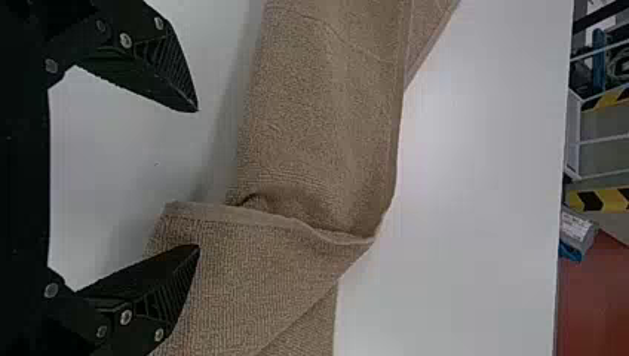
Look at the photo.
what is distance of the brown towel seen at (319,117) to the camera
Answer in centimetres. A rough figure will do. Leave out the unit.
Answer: 25
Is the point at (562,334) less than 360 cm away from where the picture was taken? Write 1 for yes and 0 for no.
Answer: 1
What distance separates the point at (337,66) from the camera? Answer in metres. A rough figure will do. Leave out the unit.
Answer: 0.27
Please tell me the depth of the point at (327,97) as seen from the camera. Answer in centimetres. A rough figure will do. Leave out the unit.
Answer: 25
